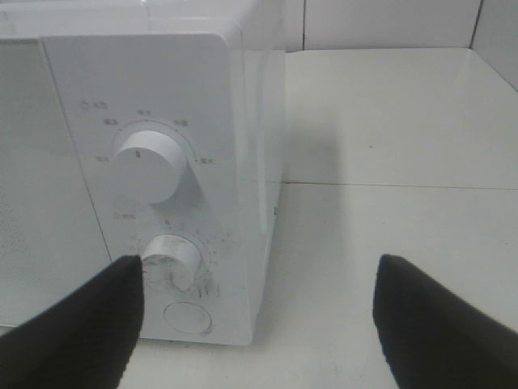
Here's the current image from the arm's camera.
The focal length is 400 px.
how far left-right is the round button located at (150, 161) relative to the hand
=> 5.4 cm left
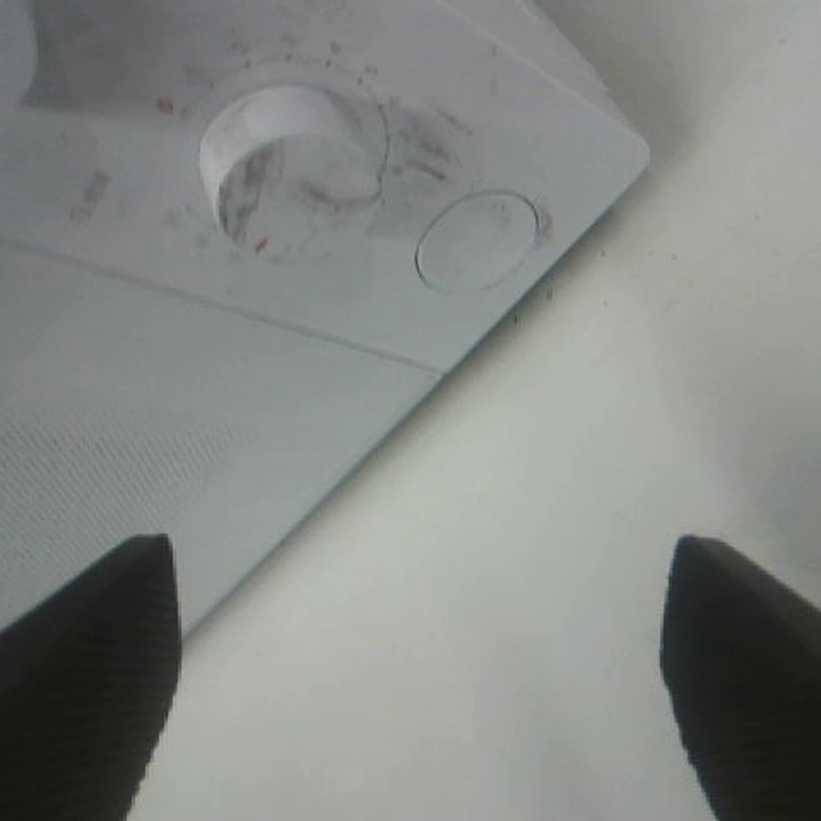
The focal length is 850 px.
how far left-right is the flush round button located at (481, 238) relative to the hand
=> 2.0 cm right
